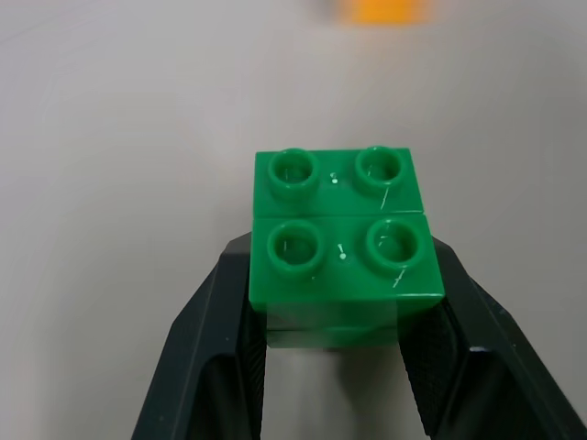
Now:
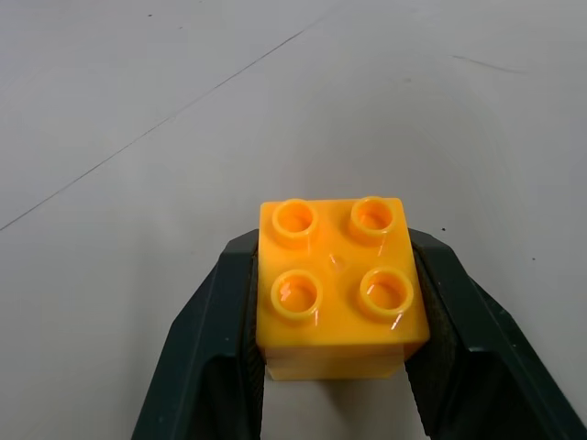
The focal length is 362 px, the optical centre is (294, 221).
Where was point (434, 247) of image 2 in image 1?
on the gripper
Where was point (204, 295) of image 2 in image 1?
on the gripper
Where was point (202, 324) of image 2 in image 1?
on the gripper
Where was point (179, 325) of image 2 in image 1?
on the gripper
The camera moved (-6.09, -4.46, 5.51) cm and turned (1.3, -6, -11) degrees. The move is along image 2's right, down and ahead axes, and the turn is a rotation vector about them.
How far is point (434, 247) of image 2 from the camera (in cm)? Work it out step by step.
Match in image 1: it moves with the camera, so can't triangulate
Depth ≈ 7.9 cm
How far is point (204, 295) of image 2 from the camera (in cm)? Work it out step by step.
Match in image 1: it moves with the camera, so can't triangulate
Depth ≈ 6.8 cm
